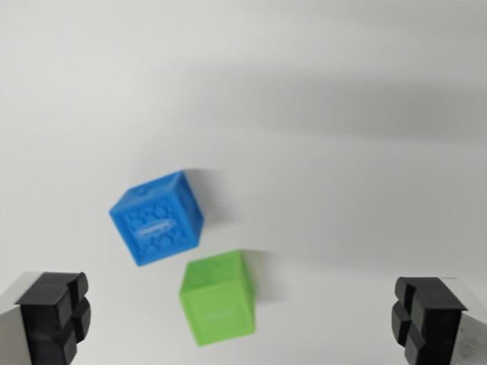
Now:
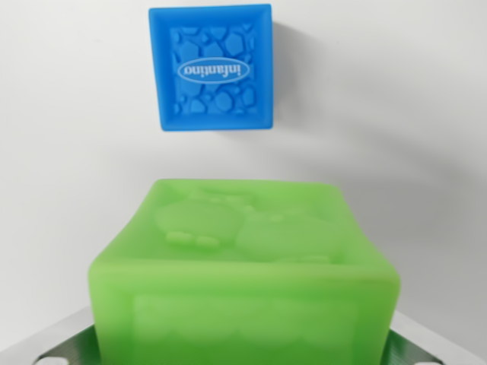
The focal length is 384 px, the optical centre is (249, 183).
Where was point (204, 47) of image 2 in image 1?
[145, 218]
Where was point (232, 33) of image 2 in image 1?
[157, 206]
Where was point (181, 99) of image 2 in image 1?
[143, 247]
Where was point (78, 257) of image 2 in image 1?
[122, 337]
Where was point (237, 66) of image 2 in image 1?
[166, 222]
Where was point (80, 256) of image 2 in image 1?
[123, 336]
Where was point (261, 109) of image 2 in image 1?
[188, 238]
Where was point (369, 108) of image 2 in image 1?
[265, 197]
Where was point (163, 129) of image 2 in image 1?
[139, 266]
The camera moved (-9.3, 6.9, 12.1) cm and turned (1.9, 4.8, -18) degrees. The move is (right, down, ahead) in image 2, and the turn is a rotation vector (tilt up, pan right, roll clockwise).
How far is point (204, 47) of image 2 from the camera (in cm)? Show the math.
Same point in image 1: (145, 218)
Lens distortion: small
Without the rotation = (145, 218) rotated by (-1.9, -4.8, 18) degrees = (102, 192)
Shift in y = 192 − 47 = 145 px
Pixels from centre = 192 − 183 = 9 px
Depth = (focal length × move down − pixels from centre × move ahead) ÷ shift = (384 × 6.9 − 9 × 12.1) ÷ 145 = (2649.6 − 108.9) ÷ 145 = 2540.7 ÷ 145 = 17.5 cm
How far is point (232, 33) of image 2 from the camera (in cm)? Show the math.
Same point in image 1: (157, 206)
Lens distortion: small
Without the rotation = (157, 206) rotated by (-1.9, -4.8, 18) degrees = (118, 184)
Shift in y = 184 − 33 = 151 px
Pixels from centre = 184 − 183 = 1 px
Depth = (focal length × move down − pixels from centre × move ahead) ÷ shift = (384 × 6.9 − 1 × 12.1) ÷ 151 = (2649.6 − 12.1) ÷ 151 = 2637.5 ÷ 151 = 17.5 cm
